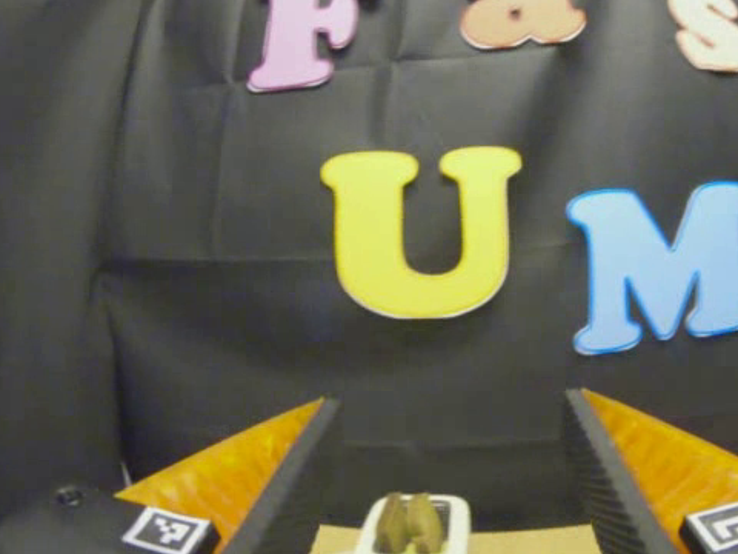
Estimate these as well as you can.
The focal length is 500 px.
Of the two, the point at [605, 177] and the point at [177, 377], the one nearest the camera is the point at [605, 177].
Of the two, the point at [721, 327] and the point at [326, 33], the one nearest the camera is the point at [721, 327].
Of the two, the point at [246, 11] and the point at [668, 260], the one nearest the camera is the point at [668, 260].
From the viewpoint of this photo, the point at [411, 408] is 32.6 in away.
